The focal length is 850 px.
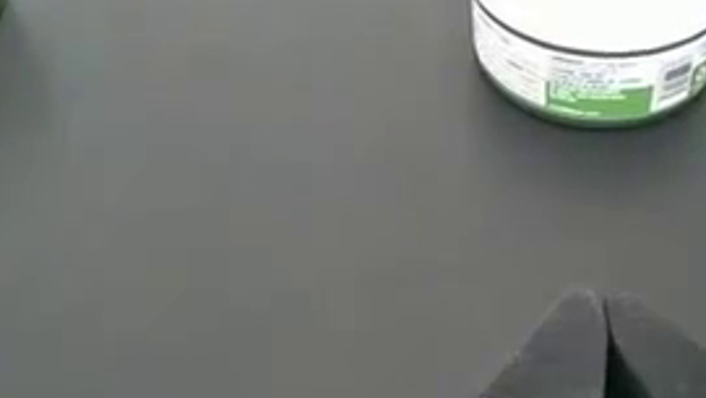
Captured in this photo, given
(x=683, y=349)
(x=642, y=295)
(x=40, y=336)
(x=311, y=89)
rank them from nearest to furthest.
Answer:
1. (x=683, y=349)
2. (x=642, y=295)
3. (x=40, y=336)
4. (x=311, y=89)

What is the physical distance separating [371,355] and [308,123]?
0.087 meters

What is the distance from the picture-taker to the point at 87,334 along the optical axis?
0.237 meters

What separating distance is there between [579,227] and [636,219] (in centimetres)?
1.7

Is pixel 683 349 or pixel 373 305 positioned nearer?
pixel 683 349

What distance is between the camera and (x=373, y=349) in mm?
220

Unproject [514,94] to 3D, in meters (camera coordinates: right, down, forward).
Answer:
(0.051, -0.033, 0.262)

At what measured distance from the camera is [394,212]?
9.75 inches

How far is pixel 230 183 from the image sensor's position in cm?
26.4

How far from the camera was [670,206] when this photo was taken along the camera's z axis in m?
0.234

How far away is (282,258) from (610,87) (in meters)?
0.107

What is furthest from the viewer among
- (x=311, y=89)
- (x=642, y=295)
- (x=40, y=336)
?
(x=311, y=89)

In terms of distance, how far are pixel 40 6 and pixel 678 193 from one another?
0.783 ft

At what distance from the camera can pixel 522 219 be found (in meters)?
0.238

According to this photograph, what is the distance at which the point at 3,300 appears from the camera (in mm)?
248

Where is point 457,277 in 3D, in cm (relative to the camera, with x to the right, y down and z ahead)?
(2.9, 2.1, 23.0)

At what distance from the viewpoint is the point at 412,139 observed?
26.5 cm

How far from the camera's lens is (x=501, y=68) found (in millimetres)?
259

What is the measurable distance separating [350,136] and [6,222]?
0.329ft

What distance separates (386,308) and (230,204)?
61mm

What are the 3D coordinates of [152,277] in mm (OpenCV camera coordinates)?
(-52, 21, 246)

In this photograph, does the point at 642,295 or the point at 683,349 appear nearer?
the point at 683,349
